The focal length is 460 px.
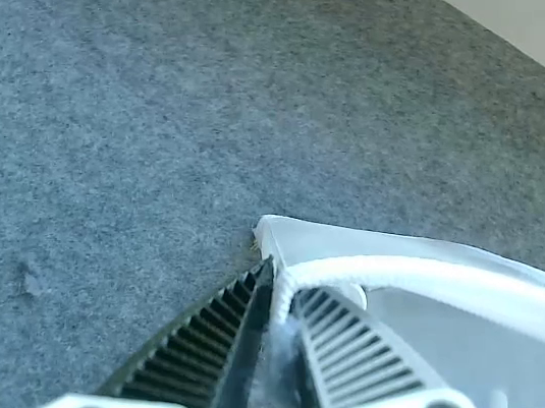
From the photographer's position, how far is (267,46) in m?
0.38

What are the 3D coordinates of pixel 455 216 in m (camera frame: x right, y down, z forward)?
(0.128, 0.009, 0.319)

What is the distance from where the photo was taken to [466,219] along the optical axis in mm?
318

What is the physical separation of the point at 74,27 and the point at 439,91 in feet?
0.97

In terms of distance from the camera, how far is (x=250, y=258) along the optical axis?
0.942 ft

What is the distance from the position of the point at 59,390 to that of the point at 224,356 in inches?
7.27

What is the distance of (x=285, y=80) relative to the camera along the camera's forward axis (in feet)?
1.19

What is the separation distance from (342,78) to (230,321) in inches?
11.61

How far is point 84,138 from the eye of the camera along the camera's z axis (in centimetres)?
31.8

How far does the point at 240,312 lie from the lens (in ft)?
0.39

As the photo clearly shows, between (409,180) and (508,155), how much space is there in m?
0.09

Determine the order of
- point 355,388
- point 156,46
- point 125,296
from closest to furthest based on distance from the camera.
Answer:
point 355,388
point 125,296
point 156,46

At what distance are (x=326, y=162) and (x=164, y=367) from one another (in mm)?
252

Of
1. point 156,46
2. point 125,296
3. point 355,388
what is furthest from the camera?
point 156,46

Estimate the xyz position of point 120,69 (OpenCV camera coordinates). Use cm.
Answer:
(-11.3, -10.1, 35.0)

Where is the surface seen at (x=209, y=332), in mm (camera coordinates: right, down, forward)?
(-15, 30, 107)

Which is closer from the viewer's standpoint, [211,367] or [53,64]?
[211,367]

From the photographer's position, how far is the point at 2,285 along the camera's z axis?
0.872 feet

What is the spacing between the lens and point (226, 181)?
31.3 centimetres

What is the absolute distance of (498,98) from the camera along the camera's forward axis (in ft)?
1.25

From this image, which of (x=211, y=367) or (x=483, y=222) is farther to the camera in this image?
(x=483, y=222)

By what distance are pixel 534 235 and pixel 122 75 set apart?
319 mm

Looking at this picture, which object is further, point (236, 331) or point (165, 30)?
point (165, 30)
